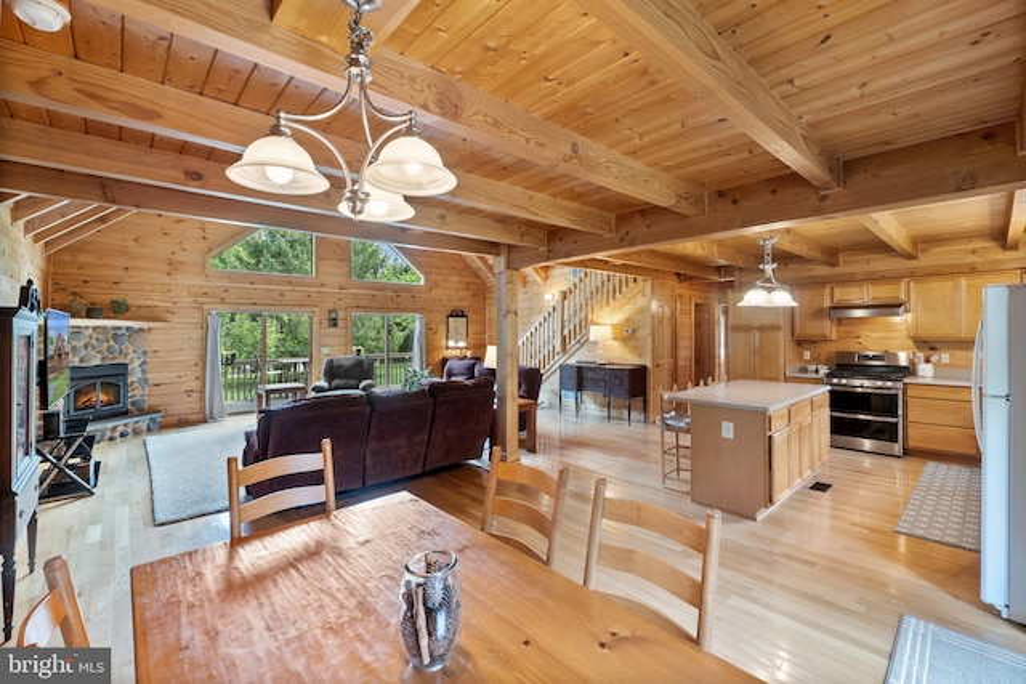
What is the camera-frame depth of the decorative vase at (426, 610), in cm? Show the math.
Opposite edges: (428, 550), (432, 671)
True size across the line of sight ≈ 25.8 cm
Size in the image = √((432 - 428)² + (671 - 550)²) = 121 px
Focal length ≈ 460 px
Distance = focal length · true size / size in the image = 460 · 25.8 / 121 = 98.1 cm
